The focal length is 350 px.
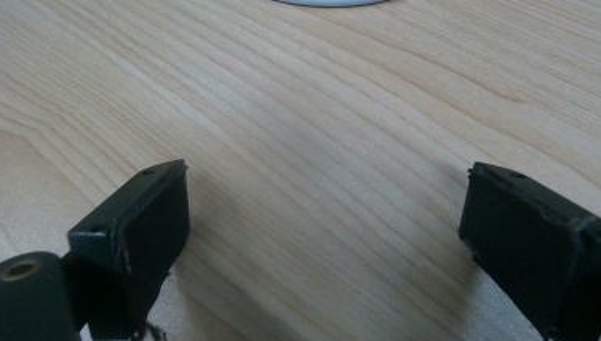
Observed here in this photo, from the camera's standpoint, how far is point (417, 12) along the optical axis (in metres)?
0.16

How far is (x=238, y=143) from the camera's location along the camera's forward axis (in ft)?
0.41

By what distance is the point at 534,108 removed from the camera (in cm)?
13.6

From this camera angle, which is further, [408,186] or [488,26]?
[488,26]

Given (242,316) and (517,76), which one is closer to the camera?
(242,316)

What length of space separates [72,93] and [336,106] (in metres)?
0.10

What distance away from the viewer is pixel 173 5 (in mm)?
161

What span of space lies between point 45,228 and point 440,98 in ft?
0.48

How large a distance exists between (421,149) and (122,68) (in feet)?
0.41

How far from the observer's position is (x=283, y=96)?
0.14m

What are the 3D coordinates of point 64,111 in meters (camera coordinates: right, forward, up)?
(-0.091, 0.130, 0.023)

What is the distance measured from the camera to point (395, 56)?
0.15 meters

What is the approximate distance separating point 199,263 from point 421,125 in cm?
9.2

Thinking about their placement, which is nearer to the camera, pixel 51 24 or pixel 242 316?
pixel 242 316

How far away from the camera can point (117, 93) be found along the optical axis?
0.445 feet

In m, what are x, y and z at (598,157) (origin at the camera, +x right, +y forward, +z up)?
(0.106, 0.126, 0.005)

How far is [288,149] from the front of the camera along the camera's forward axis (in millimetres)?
126

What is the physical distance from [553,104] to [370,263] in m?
0.10

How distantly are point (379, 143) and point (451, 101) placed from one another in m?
0.04

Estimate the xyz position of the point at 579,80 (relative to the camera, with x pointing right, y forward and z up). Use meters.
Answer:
(0.112, 0.142, 0.036)

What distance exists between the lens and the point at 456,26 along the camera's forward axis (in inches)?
6.10
